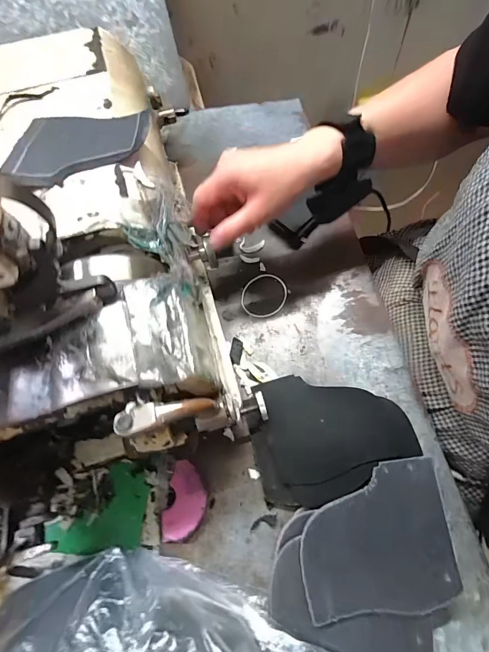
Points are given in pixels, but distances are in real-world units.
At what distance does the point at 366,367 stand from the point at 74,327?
264 millimetres

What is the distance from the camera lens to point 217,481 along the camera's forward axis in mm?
317

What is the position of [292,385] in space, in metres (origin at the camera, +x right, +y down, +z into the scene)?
(0.047, 0.053, 0.323)

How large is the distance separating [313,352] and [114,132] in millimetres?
284

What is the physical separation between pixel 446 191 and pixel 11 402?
3.500 ft

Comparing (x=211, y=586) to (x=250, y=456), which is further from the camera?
(x=250, y=456)

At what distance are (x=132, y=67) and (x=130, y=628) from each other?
53.6 centimetres

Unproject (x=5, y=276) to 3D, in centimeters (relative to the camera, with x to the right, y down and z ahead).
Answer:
(-11.8, -2.6, 17.6)

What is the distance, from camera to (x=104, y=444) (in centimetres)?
32.2

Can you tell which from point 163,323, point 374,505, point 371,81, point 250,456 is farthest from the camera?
point 371,81

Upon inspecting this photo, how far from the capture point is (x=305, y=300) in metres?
0.380

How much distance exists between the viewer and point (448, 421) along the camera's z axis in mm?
320

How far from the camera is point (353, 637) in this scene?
0.806 ft

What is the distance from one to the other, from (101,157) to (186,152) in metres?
0.232

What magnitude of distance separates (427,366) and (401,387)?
34 millimetres

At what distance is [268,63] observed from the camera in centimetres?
61.4

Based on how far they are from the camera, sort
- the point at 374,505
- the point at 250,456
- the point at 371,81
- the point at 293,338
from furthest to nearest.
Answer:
the point at 371,81 > the point at 293,338 > the point at 250,456 > the point at 374,505

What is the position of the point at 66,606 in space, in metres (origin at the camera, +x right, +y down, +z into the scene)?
(-0.120, 0.189, 0.260)

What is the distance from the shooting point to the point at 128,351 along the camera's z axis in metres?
0.220

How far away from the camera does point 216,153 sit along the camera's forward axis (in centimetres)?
48.6

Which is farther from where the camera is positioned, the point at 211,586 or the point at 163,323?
the point at 211,586

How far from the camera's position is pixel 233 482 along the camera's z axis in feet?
1.037

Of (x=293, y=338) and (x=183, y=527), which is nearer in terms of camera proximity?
(x=183, y=527)
